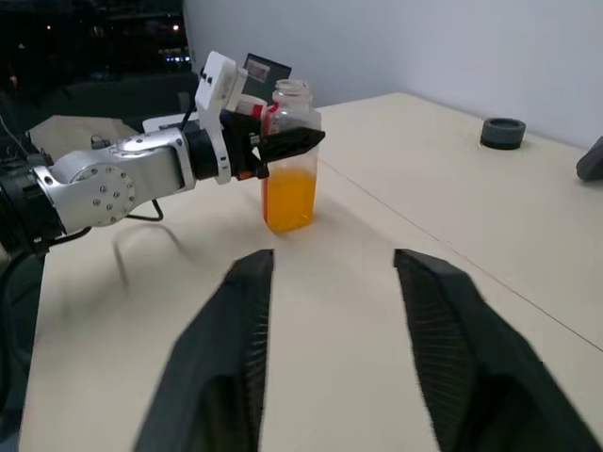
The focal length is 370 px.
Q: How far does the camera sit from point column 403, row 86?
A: 80.3 centimeters.
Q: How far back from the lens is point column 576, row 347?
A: 27.6 centimeters.
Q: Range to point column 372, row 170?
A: 52.7 centimeters.
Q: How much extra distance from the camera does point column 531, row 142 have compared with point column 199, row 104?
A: 26.0 centimeters.
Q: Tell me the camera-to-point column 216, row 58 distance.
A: 31.0 centimeters.
